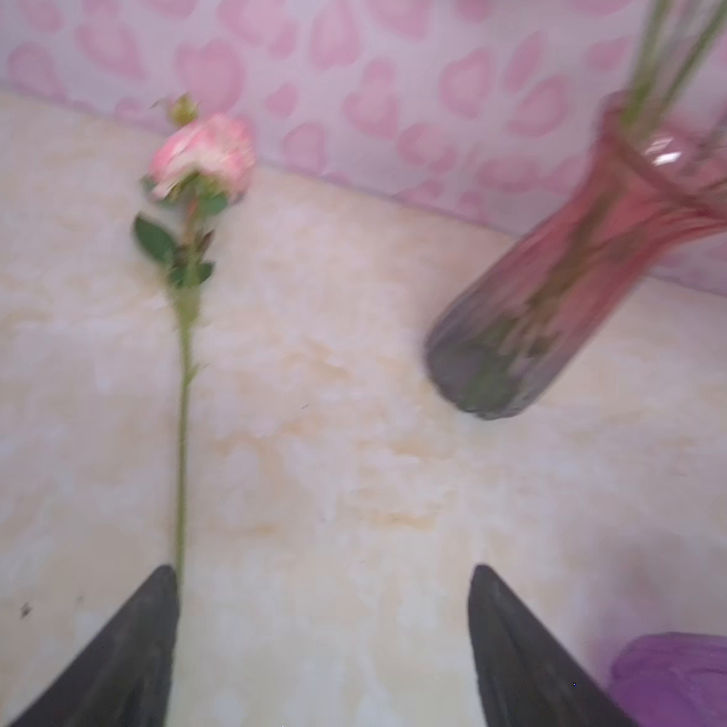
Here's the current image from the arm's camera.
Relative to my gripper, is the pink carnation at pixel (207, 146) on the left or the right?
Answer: Left, as far as I can tell.
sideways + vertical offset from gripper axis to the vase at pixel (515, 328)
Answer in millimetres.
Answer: The sideways and vertical offset from the gripper's axis to the vase at pixel (515, 328) is 142 mm to the right and 36 mm down.
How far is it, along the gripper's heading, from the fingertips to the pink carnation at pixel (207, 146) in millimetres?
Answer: The pink carnation at pixel (207, 146): 330 mm.
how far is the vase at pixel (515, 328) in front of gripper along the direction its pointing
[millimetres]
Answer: 213 mm from the fingertips.
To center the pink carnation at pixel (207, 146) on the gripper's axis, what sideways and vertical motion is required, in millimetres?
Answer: You'd move 90 mm to the left and 69 mm up.
